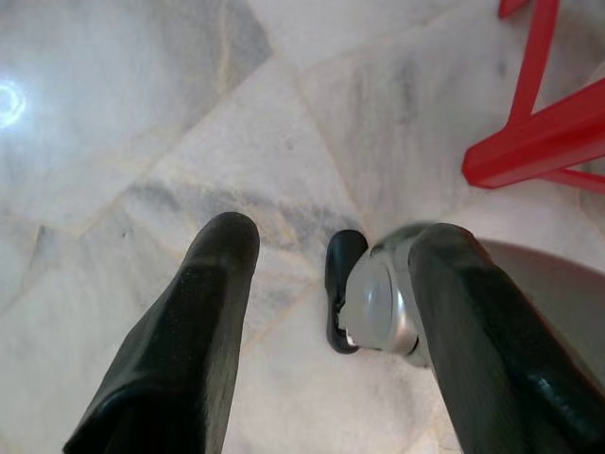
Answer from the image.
Question: Is pixel (230, 356) farther from the camera than pixel (296, 156), or is it the other way around?
Options: pixel (230, 356) | pixel (296, 156)
Answer: pixel (296, 156)

Question: Camera distance of pixel (15, 414)?
Options: 0.619 m | 0.305 m
Answer: 0.619 m

Question: What distance separates pixel (267, 416) from pixel (296, 156)?
Options: 0.301 m | 0.427 m
Answer: 0.427 m

Question: the depth at pixel (64, 139)?
Options: 0.625 m | 0.943 m
Answer: 0.625 m

Question: How far apart are pixel (280, 81) and pixel (64, 139) in real space, point to point?
Options: 0.971 m | 0.597 m | 0.366 m | 1.582 m
Answer: 0.366 m

